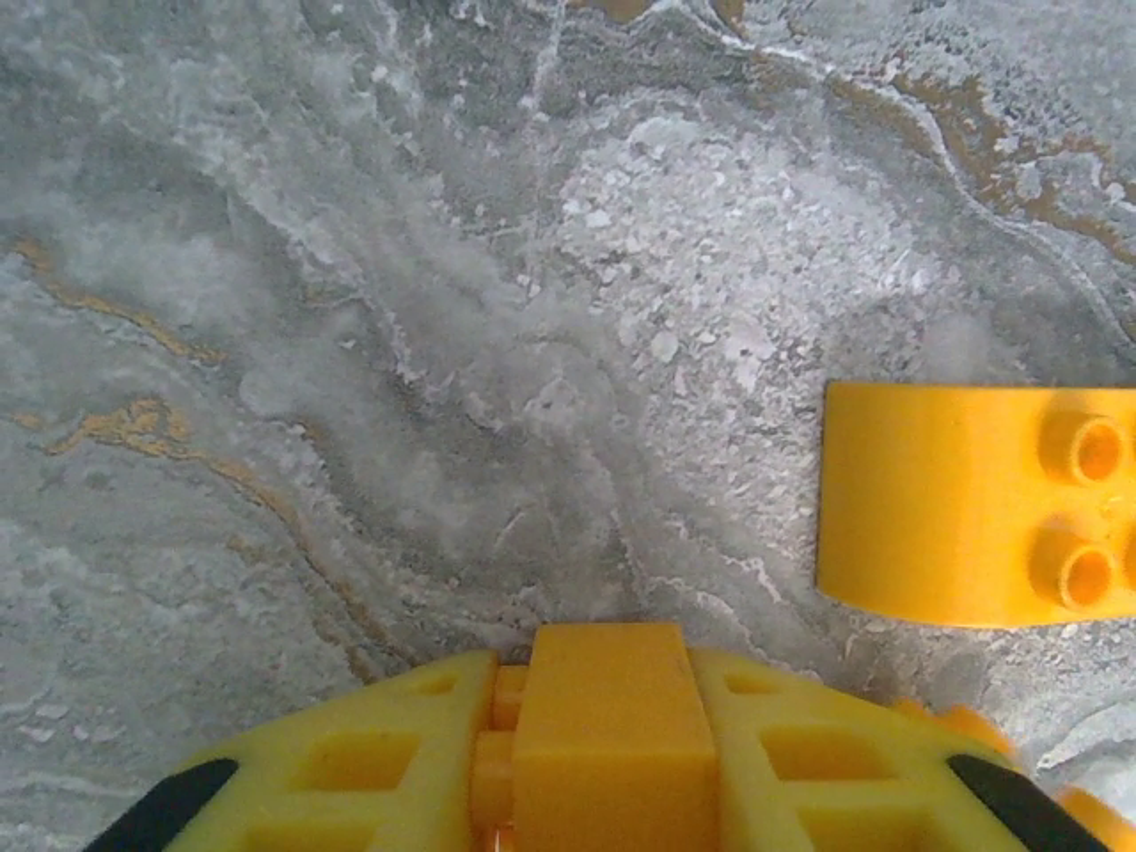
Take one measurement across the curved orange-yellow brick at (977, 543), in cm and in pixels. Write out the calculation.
True size ≈ 3.1 cm
Edges: (975, 628), (981, 388)
Size in pixels = √((981 - 975)² + (628 - 388)²) = 240 px
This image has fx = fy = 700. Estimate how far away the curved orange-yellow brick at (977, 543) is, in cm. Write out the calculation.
Distance from the camera = focal length × true size / size in pixels = 700 × 3.1 / 240 = 9.0 cm
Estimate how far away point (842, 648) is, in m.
0.11
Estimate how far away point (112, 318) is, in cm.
7.9
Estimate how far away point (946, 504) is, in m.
0.09
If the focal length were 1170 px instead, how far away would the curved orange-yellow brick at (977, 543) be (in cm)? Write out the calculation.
Distance from the camera = focal length × true size / size in pixels = 1170 × 3.1 / 240 = 15.1 cm
